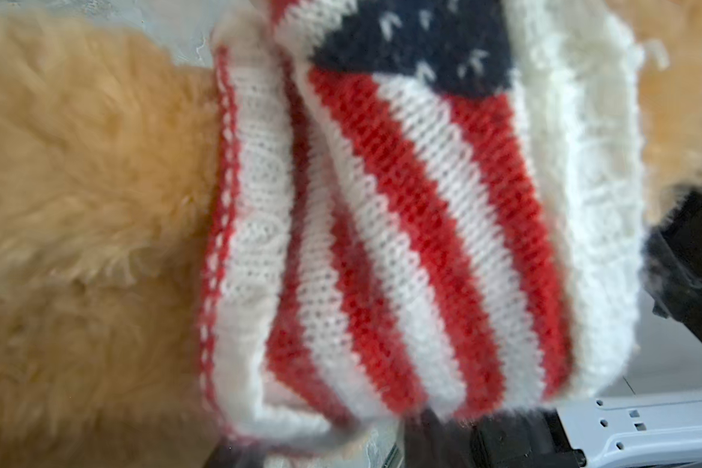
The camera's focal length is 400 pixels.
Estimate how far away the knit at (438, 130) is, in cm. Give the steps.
Real span ≈ 6.6 cm
Opposite edges: (221, 123), (640, 137)
Apparent span = √((640 - 221)² + (137 - 123)²) = 419 px
Distance = focal length · real span / apparent span = 400 · 6.6 / 419 = 6.3 cm
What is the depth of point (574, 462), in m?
0.350
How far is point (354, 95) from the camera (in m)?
0.060
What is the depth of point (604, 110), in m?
0.060
